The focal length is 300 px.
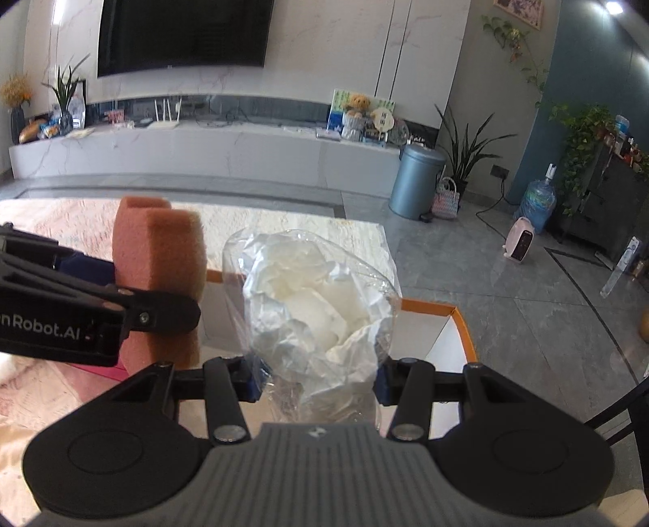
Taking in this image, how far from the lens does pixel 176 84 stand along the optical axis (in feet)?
4.983

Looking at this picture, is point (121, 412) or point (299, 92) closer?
point (121, 412)

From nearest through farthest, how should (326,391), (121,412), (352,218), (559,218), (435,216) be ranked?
(121,412) → (326,391) → (352,218) → (435,216) → (559,218)

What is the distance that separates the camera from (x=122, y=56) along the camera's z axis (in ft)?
4.109

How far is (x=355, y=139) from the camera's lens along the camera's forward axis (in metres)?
1.686

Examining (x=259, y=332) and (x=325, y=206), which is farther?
(x=325, y=206)

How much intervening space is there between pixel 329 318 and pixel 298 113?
6.336 ft

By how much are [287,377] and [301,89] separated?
6.299ft

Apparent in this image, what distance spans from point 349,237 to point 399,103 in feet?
5.017

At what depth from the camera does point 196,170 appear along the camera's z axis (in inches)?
65.31

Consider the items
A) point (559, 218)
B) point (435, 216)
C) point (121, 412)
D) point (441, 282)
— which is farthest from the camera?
point (559, 218)

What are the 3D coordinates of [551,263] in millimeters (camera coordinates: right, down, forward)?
(1579, -72, 1636)

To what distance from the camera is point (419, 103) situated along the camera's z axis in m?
1.664

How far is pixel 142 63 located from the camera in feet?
4.317

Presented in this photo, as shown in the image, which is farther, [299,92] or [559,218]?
[559,218]

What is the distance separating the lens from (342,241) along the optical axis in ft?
1.963

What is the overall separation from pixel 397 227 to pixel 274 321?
1.578 m

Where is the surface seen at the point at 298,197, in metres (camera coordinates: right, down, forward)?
(-0.121, -0.431, 1.674)

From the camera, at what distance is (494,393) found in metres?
0.074

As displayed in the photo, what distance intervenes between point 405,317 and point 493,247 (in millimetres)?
1605

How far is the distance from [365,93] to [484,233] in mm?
1162

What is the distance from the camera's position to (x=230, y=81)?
1.552 m

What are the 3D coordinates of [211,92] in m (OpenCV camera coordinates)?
(-0.687, -1.148, 1.586)
